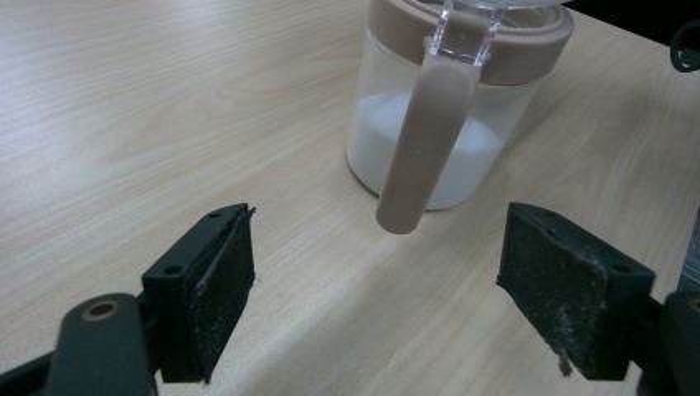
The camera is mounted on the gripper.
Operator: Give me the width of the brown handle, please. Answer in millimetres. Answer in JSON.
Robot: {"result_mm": 17}
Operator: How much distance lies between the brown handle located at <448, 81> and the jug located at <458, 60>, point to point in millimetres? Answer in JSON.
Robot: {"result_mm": 8}
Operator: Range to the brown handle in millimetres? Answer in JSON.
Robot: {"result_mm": 106}
